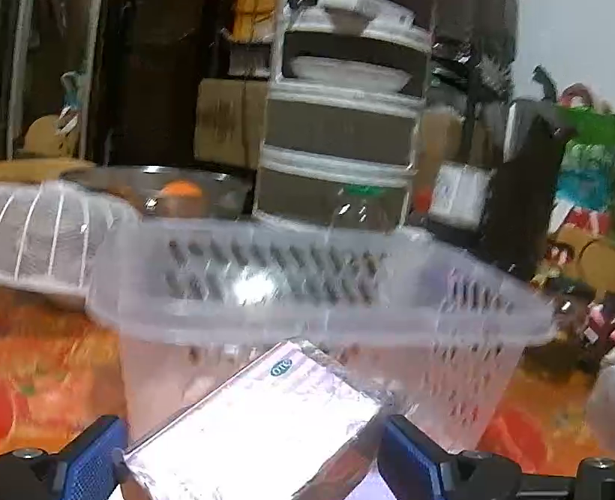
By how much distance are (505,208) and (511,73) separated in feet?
2.92

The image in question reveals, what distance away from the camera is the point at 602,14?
1.19m

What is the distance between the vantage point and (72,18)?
2.08 metres

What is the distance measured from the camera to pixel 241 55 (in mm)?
1471

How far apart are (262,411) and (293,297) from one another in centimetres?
32.4

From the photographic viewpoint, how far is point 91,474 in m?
0.11

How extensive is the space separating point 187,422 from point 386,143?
2.228 feet

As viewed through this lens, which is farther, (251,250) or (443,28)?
(443,28)

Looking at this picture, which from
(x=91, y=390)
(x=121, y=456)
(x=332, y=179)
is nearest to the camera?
(x=121, y=456)

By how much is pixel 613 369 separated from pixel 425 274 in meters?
0.27

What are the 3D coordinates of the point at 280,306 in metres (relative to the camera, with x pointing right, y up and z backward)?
(-0.013, -0.027, -0.270)

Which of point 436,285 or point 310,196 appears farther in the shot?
point 310,196

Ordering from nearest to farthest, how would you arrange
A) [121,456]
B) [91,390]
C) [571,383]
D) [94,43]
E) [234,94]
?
[121,456], [91,390], [571,383], [94,43], [234,94]

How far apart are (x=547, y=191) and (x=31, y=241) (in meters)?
0.62

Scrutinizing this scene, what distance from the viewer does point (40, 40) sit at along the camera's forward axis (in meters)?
2.14

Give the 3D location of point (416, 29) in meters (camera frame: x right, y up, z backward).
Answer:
(0.158, 0.312, -0.738)

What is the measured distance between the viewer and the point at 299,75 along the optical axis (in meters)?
0.76

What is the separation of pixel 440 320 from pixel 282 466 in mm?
188

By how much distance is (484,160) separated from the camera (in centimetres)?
66.6

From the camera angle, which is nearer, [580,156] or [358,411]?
[358,411]

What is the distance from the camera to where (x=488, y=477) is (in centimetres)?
9.3

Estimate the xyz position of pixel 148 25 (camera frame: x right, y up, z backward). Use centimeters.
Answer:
(-39.7, 58.6, -132.1)

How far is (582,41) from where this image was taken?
1.24m
